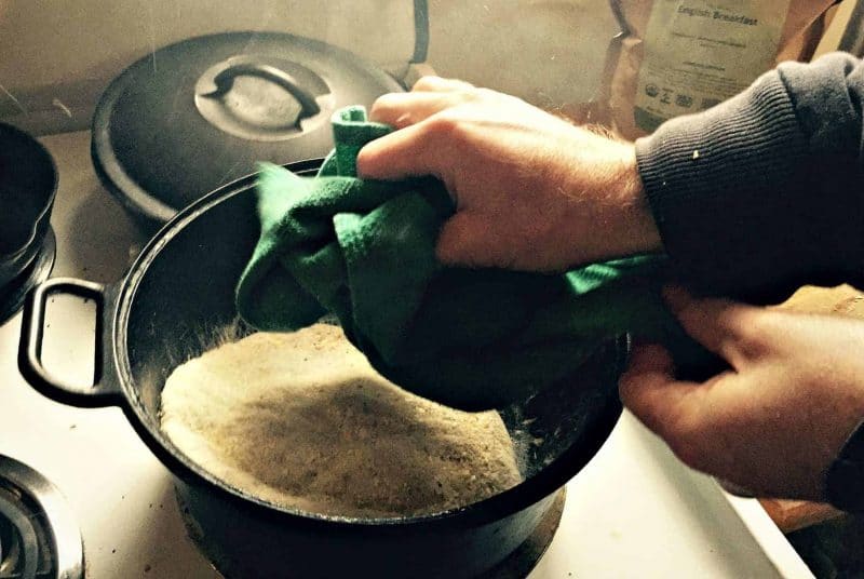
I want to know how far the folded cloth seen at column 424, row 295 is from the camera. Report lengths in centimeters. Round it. Approx. 56 centimeters.
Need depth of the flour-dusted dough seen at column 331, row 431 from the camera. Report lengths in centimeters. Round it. Approx. 65 centimeters.
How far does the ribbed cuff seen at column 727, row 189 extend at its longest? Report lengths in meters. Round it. Approx. 0.11 meters.
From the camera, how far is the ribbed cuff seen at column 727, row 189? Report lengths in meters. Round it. Approx. 0.52 meters.
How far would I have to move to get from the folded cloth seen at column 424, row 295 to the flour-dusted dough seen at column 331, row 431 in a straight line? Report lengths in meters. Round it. Approx. 0.14 meters.
